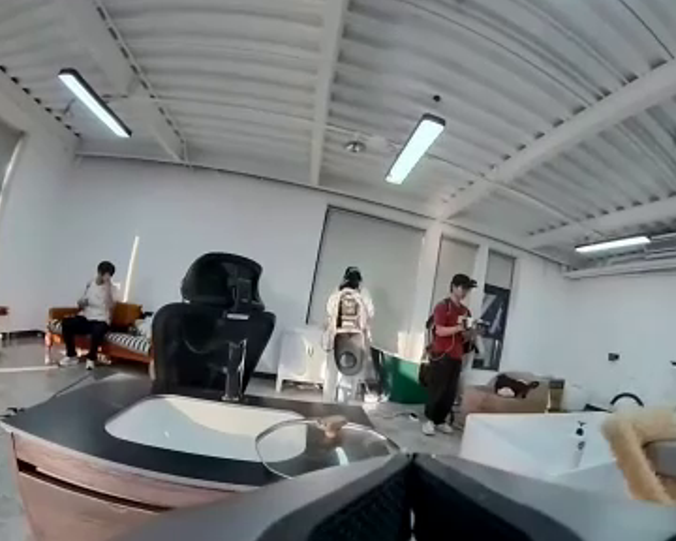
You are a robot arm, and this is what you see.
1. Quick one: depth of the lid? Tell me briefly.
It's about 1.9 ft away.
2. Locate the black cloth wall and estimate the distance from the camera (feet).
No black cloth wall in view, so I can't say.
3. which one is more distant the spot at (x=346, y=239) or the spot at (x=228, y=434)
Tell me briefly.
The spot at (x=346, y=239) lies farther out.
4. Work out how far the spot at (x=245, y=282) is from the camera's viewpoint. Tell me briefly.
About 3.3 ft.
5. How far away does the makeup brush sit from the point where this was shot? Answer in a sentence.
I don't see the makeup brush anywhere in the frame.
